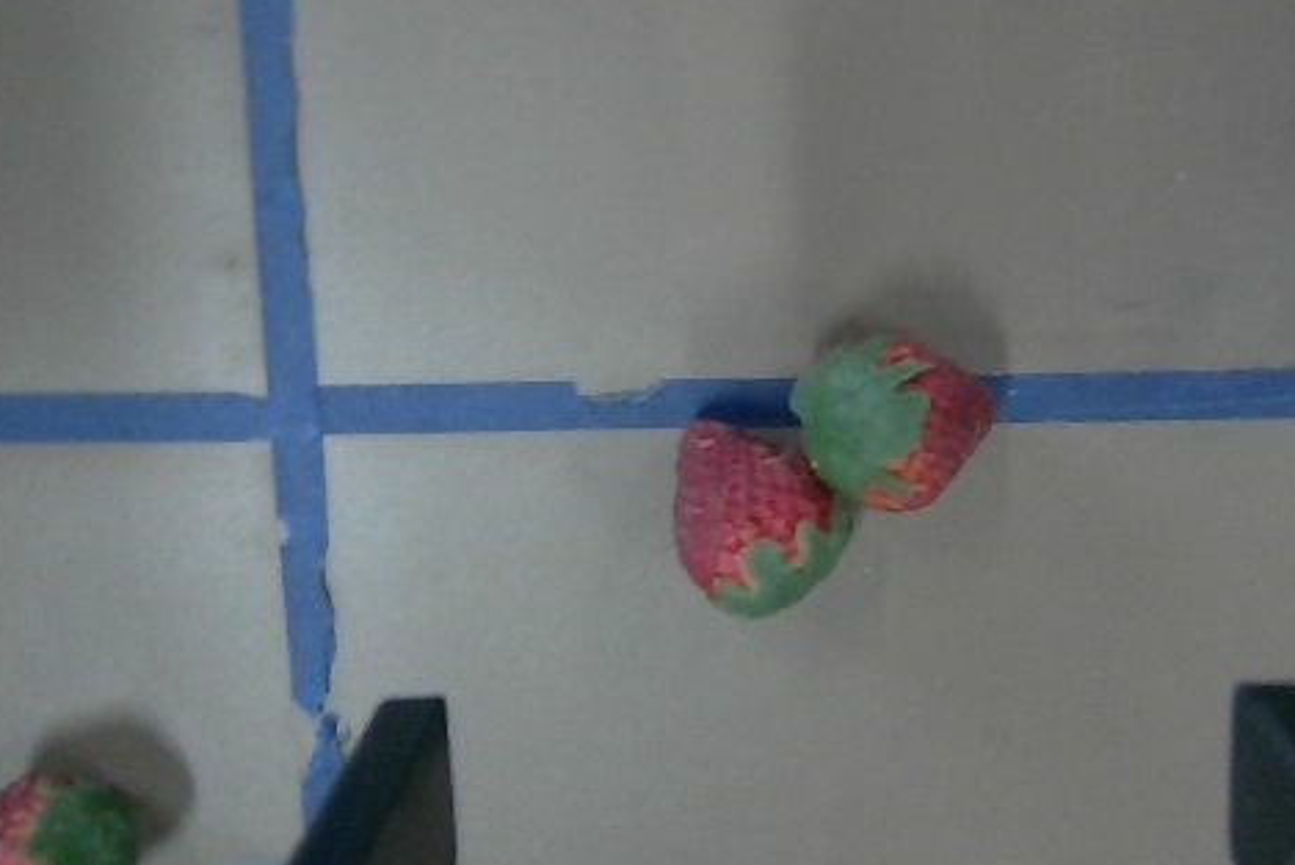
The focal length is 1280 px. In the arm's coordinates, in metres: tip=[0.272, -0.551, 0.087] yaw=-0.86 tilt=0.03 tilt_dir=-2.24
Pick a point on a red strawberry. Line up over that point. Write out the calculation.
Red strawberry: at (766, 531)
Spot straight below the gripper: (808, 548)
Gap right in the picture ≈ -0.007 m
Gap up in the picture ≈ 0.002 m
Picture right, in the arm's axes = (cos(yaw), sin(yaw)) = (cos(-0.86), sin(-0.86)) = (0.652, -0.758)
Picture up, in the arm's axes = (-sin(yaw), cos(yaw)) = (0.758, 0.652)
Move = gap right · picture right + gap up · picture up = -0.007 · (0.652, -0.758) + 0.002 · (0.758, 0.652) = (-0.003, 0.007) m
Target = tip + move = (0.272, -0.551) + (-0.003, 0.007) = (0.269, -0.544) m
Distance to move = √((-0.003)² + 0.007²) = 0.008 m
Already lined up (within 0.02 m)? 0.008 < 0.02, so yes
